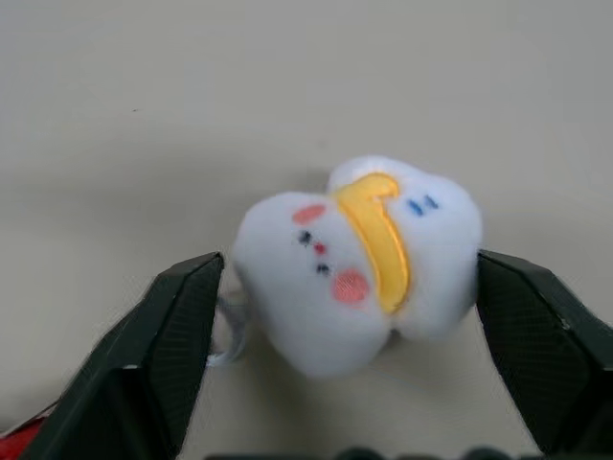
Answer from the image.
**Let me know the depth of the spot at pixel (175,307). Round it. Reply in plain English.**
Roughly 3 in from the viewpoint.

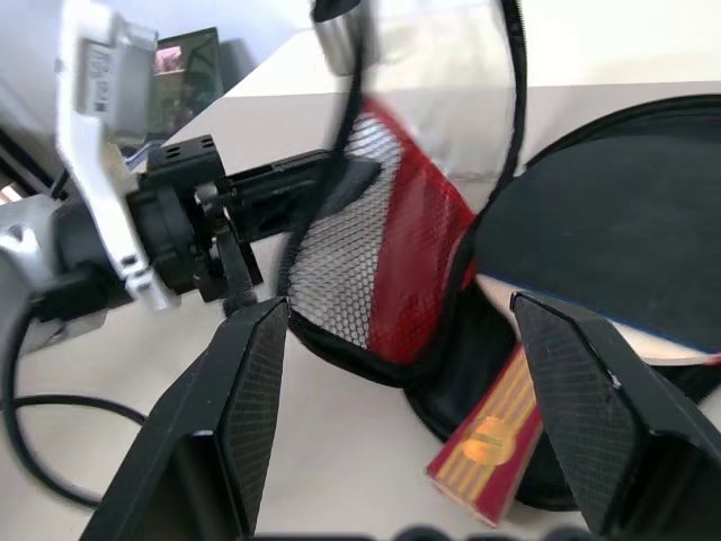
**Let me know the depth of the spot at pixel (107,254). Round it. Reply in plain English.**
Roughly 7 in from the viewpoint.

